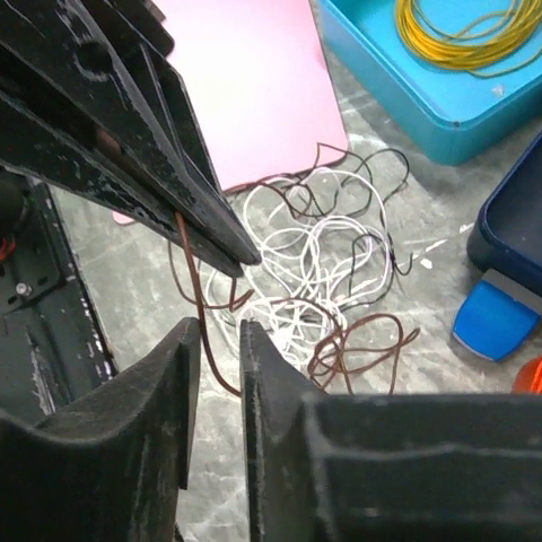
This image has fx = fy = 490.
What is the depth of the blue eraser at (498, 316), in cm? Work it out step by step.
True size ≈ 5.3 cm
Endpoints: (475, 353), (519, 285)
Apparent size = √((519 − 475)² + (353 − 285)²) = 81 px
Depth = focal length × true size / apparent size = 490 × 5.3 / 81 = 32.1 cm
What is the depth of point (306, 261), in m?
0.388
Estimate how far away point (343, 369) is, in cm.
35.4
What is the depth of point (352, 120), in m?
0.411
